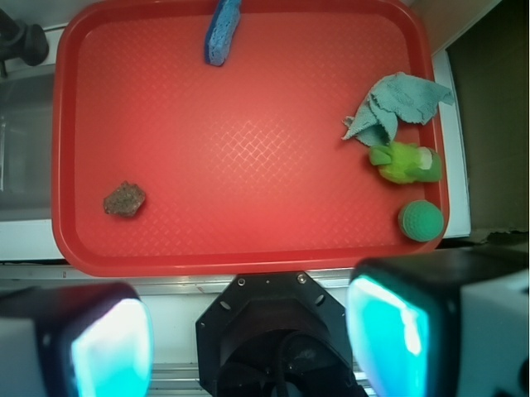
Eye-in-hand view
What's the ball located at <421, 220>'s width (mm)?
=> 40 millimetres
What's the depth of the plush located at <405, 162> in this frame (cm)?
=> 26 centimetres
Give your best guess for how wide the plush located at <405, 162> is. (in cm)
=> 4 centimetres
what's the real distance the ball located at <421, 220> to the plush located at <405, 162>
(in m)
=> 0.06 metres
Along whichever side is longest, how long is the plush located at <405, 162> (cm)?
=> 7 centimetres
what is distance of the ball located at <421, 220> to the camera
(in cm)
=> 25 centimetres
